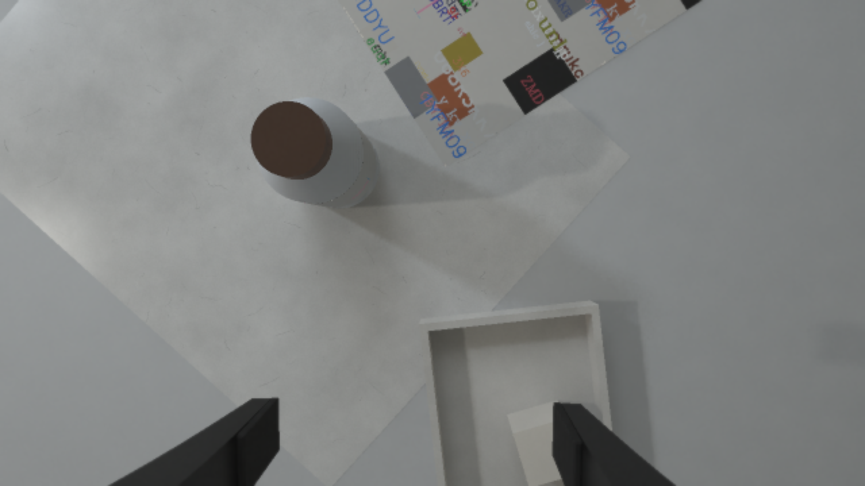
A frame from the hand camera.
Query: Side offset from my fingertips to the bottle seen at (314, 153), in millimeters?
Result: Just about 44 millimeters left.
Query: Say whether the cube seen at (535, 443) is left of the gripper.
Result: no
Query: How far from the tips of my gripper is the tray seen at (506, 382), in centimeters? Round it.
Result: 17 centimeters from the fingertips.
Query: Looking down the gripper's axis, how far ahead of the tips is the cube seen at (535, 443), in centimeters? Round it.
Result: I'd say 13 centimeters.
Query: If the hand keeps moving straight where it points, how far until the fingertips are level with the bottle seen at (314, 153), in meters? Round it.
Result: Roughly 0.07 meters.
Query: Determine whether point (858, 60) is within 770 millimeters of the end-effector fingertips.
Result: yes
